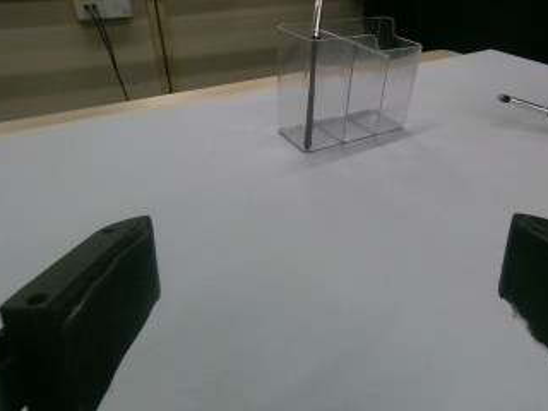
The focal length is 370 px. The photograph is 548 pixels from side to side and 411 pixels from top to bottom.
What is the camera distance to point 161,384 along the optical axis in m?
0.17

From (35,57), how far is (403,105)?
4.218 ft

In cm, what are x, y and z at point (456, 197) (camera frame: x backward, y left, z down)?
(-29.0, -14.6, -0.6)

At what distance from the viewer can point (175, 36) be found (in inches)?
56.32

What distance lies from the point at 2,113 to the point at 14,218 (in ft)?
4.05

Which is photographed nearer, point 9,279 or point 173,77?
point 9,279

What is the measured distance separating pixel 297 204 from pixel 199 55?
55.39 inches

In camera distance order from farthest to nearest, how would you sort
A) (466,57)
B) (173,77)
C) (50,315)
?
(173,77) > (466,57) > (50,315)

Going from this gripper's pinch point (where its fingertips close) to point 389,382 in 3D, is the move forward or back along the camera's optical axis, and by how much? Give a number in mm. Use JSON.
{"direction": "forward", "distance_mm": 59}

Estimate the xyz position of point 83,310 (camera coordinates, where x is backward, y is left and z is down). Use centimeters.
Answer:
(-6.2, 3.1, 1.7)

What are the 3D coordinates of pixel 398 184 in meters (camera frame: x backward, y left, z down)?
(-0.306, -0.104, -0.018)

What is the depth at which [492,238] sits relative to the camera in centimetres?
25.0

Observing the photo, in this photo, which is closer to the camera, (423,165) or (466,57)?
(423,165)

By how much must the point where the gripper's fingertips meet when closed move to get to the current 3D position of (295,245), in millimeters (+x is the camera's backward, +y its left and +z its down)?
(-134, 1, 19)

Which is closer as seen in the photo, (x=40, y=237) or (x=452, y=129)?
(x=40, y=237)

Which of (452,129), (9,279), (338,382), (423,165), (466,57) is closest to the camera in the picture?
(338,382)

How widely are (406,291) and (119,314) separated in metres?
0.18

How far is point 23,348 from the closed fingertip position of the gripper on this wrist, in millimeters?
78

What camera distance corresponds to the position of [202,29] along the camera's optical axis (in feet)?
4.82

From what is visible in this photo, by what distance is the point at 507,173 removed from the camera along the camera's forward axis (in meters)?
0.32

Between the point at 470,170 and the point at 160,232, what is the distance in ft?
0.87

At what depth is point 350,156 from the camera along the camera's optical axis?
1.125 feet

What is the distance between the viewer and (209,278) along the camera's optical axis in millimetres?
226

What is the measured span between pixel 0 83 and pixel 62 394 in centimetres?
146.9

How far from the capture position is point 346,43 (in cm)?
29.9

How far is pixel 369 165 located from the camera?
0.33 meters

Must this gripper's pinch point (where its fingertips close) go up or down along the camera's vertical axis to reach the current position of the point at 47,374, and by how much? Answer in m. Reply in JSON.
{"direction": "down", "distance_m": 0.018}
